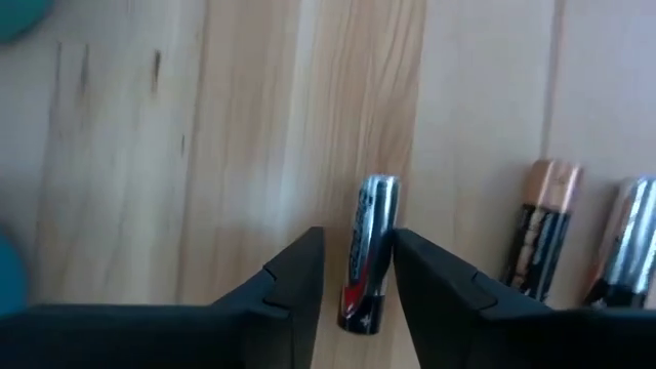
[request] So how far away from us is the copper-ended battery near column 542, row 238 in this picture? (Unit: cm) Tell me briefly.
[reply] 10.0 centimeters, roughly.
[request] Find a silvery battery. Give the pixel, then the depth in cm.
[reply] column 366, row 249, 10.1 centimeters
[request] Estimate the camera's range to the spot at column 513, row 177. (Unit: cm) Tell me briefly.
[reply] Roughly 11.2 centimeters.
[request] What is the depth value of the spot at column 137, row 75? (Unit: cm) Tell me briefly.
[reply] Depth: 11.8 centimeters.
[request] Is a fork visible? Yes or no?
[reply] No
